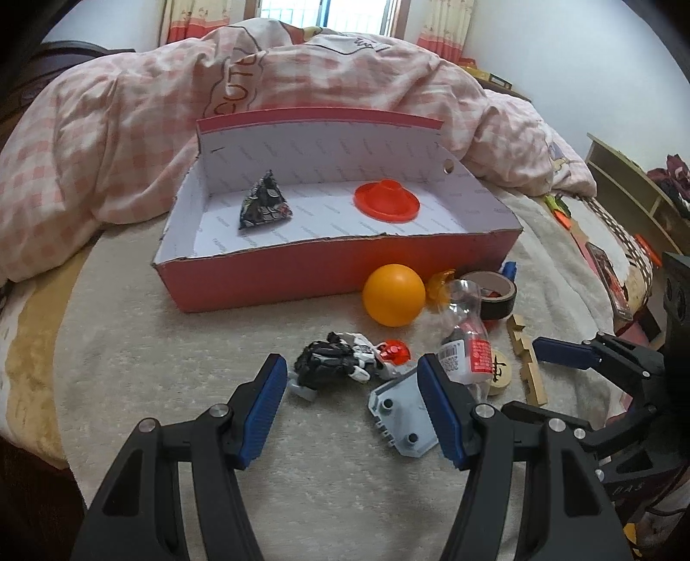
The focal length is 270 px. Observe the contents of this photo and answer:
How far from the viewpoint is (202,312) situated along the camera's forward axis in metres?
0.162

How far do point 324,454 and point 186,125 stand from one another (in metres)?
0.325

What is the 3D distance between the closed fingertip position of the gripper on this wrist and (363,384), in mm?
26

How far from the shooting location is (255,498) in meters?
0.094

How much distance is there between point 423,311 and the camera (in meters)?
0.186

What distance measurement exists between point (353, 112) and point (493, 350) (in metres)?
0.255

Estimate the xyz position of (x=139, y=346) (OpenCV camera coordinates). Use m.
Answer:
(-0.143, 0.039, 0.134)

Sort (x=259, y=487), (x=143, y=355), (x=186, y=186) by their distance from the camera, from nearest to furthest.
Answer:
(x=259, y=487) < (x=143, y=355) < (x=186, y=186)

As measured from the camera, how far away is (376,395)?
0.440 ft

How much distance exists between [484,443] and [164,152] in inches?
13.15

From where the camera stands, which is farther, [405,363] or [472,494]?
[405,363]

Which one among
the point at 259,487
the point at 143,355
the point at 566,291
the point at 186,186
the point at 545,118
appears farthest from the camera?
the point at 545,118

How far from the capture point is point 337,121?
23.7cm

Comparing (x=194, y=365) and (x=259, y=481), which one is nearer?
(x=259, y=481)

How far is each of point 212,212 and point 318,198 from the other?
0.112 meters

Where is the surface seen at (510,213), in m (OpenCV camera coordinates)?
(0.145, -0.069, 0.202)

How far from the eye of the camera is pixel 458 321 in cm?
14.1

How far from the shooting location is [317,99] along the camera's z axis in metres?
0.235

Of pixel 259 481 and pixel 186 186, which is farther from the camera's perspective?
pixel 186 186

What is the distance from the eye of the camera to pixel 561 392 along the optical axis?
14.6cm

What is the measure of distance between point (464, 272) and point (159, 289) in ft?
0.826

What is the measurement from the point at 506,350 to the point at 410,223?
15.0cm

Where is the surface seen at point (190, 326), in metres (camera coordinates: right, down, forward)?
(-0.107, 0.025, 0.153)

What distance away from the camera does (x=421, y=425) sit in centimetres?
12.6

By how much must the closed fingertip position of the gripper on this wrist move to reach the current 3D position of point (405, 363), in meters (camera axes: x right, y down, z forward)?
(0.031, 0.007, 0.011)

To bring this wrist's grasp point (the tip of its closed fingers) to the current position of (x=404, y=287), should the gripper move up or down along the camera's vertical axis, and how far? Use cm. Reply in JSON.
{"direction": "up", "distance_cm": 3.6}

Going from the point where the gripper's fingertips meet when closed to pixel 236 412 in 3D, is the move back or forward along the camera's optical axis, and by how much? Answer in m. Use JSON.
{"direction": "back", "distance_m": 0.055}
